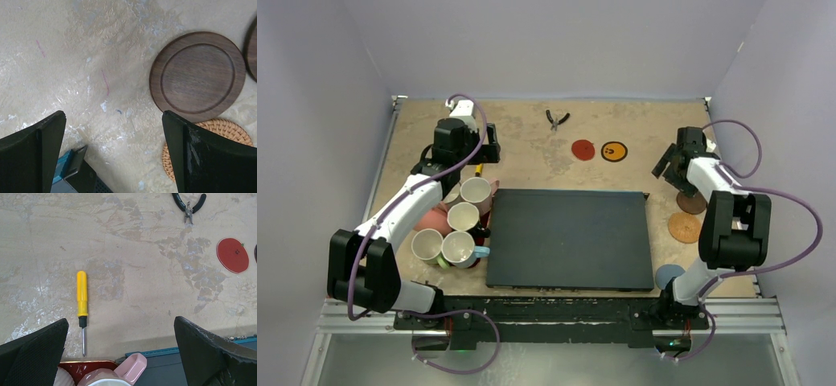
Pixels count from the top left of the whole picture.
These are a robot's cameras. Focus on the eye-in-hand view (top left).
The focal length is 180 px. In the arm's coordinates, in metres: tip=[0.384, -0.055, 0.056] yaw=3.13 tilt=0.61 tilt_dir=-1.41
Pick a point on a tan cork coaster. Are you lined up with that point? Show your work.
Tan cork coaster: pixel (226, 129)
Spot straight below the gripper: (119, 97)
Offset right in the picture: about 0.114 m
Offset up in the picture: about -0.034 m
Picture right, in the arm's axes = (cos(yaw), sin(yaw)) = (cos(3.13), sin(3.13)) = (-1.000, 0.012)
Picture up, in the arm's axes = (-sin(yaw), cos(yaw)) = (-0.012, -1.000)
Move = offset right * picture right + offset up * picture up = 0.114 * (-1.000, 0.012) + (-0.034) * (-0.012, -1.000) = (-0.114, 0.035) m
Goal = tip + move = (0.384, -0.055) + (-0.114, 0.035) = (0.270, -0.020) m
Length of the move = sqrt((-0.114)^2 + 0.035^2) = 0.119 m
Lined up (within 0.02 m)? 0.119 >= 0.02, so no
